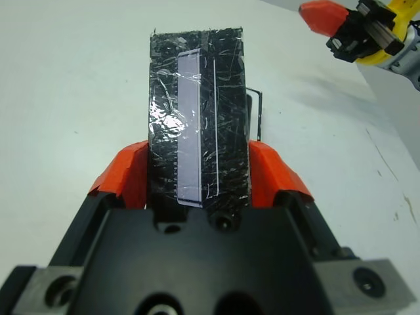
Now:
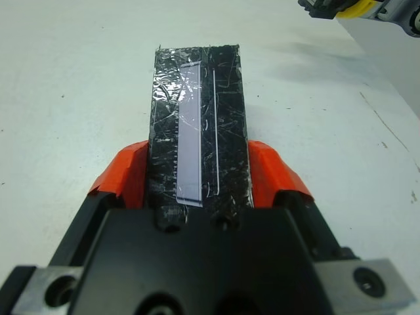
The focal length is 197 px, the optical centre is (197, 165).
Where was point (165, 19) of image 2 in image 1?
hidden
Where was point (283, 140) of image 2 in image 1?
[293, 150]
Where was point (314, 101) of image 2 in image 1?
[324, 127]
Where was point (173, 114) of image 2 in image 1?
moved
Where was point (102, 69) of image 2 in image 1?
hidden
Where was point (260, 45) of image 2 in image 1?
[286, 75]
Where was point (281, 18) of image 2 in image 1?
[307, 56]
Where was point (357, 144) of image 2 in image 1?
[355, 166]
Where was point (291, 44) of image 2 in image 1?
[312, 79]
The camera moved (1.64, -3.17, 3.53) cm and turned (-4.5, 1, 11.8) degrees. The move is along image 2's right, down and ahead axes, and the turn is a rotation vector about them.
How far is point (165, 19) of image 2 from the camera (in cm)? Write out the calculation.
In image 1: hidden, so can't triangulate
Estimated depth ~ 33.0 cm
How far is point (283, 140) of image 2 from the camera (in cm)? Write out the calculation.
In image 1: (293, 150)
Lens distortion: small
Without the rotation = (293, 150) rotated by (4.5, -1, -11.8) degrees = (283, 115)
Parallax in y = 115 - 140 = -25 px
Pixels from centre = 115 - 165 = -50 px
Depth = (focal length * move down - pixels from centre * move ahead) / parallax = (197 * (-3.17) - (-50) * 3.53) / (-25) = (-624.49 - (-176.5)) / (-25) = -447.99 / (-25) = 17.9 cm
